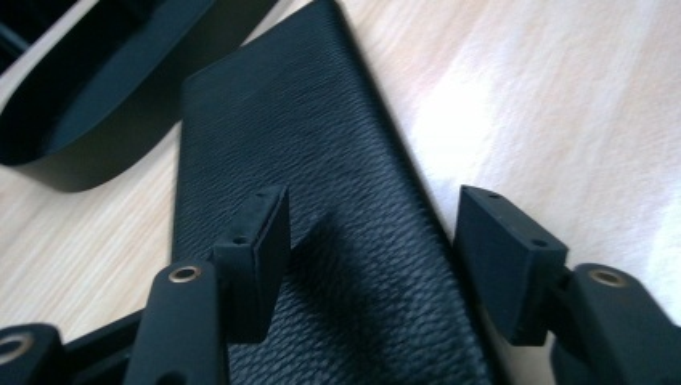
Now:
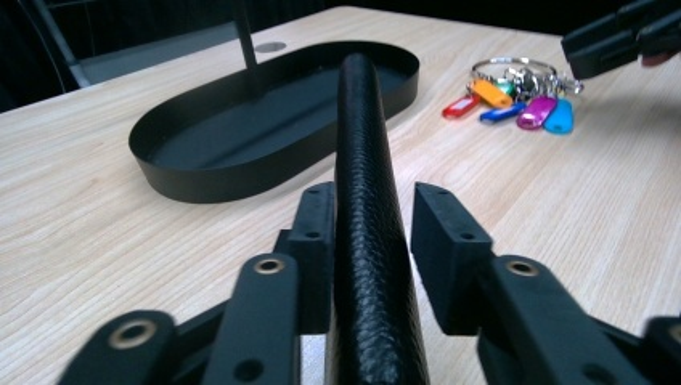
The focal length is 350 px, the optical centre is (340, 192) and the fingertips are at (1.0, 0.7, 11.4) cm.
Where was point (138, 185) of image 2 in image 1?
[34, 189]
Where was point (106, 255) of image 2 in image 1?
[9, 282]
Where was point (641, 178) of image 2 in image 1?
out of view
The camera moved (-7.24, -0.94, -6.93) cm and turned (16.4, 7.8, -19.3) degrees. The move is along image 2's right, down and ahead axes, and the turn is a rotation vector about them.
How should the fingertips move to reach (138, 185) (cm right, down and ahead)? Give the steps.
In image 1: (34, 189)
Lens distortion: small
With the camera's turn undone = (34, 189) rotated by (-16.4, -7.8, 19.3) degrees = (-55, 170)
Disparity in x = -55 - 138 = -193 px
Pixels from centre = -55 - 340 = -395 px
Depth = (focal length * move right - pixels from centre * move ahead) / disparity = (350 * (-7.24) - (-395) * (-6.93)) / (-193) = (-2534 - 2737.35) / (-193) = -5271.35 / (-193) = 27.3 cm
Right of the camera ≈ -15.9 cm
Down from the camera ≈ -0.6 cm
Offset = (right, down, depth) - fingertips = (-15.9, -0.6, 27.3) - (1.0, 0.7, 11.4) = (-16.9, -1.3, 15.9) cm
Between the fingers? no
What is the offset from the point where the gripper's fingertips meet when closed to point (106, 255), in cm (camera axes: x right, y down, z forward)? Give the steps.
In image 1: (9, 282)
Lens distortion: small
With the camera's turn undone = (9, 282) rotated by (-16.4, -7.8, 19.3) degrees = (-163, 263)
Disparity in x = -163 - 106 = -269 px
Pixels from centre = -163 - 340 = -503 px
Depth = (focal length * move right - pixels from centre * move ahead) / disparity = (350 * (-7.24) - (-503) * (-6.93)) / (-269) = (-2534 - 3485.79) / (-269) = -6019.79 / (-269) = 22.4 cm
Right of the camera ≈ -15.2 cm
Down from the camera ≈ 4.1 cm
Offset = (right, down, depth) - fingertips = (-15.2, 4.1, 22.4) - (1.0, 0.7, 11.4) = (-16.2, 3.4, 11.0) cm
Between the fingers? no
